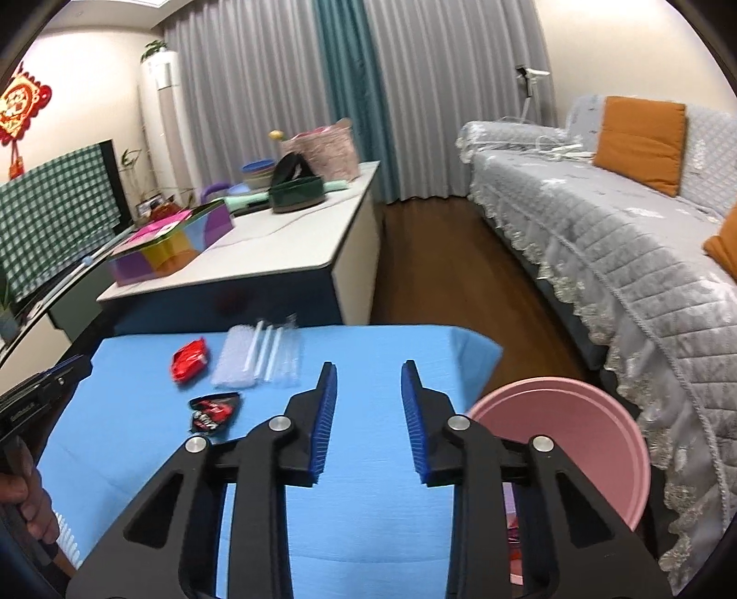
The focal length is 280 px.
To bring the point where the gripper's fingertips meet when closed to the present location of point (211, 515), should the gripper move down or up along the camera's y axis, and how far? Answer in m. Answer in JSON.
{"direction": "down", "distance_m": 0.019}

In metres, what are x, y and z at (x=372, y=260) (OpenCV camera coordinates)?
(0.012, -0.115, 0.755)

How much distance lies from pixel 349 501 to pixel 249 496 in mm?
186

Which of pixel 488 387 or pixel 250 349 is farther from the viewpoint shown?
pixel 488 387

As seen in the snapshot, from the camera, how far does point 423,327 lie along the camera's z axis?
36.6 cm

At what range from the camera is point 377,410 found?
0.880ft

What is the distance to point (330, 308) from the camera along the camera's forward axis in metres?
0.371

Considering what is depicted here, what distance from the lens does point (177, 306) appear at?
15.54 inches

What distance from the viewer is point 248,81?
5.054 feet

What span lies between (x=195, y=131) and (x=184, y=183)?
0.571 metres

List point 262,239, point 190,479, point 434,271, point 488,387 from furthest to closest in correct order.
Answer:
point 434,271 > point 488,387 > point 262,239 > point 190,479

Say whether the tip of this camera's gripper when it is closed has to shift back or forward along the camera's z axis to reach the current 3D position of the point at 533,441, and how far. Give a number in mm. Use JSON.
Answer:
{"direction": "back", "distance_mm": 64}

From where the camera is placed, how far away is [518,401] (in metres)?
0.299

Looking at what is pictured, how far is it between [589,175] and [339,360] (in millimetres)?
1021

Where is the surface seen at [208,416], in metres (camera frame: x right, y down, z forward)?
(-0.173, 0.123, 0.253)

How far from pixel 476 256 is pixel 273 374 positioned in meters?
1.067

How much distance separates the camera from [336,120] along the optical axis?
1.724 m

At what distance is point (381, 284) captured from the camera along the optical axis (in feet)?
3.559

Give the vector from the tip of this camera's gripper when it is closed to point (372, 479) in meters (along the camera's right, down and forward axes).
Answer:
(0.003, 0.113, 0.077)

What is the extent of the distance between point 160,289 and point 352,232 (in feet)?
1.159

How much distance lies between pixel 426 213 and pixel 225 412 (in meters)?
1.742

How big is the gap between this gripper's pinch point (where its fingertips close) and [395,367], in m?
0.190

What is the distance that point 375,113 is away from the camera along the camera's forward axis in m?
1.669

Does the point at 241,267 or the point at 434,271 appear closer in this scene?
the point at 241,267

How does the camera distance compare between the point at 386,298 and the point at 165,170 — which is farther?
the point at 165,170

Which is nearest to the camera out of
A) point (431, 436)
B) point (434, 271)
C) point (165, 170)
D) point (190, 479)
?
point (190, 479)

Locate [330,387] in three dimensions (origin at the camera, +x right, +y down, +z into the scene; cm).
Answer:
(-1.4, 3.1, 10.1)
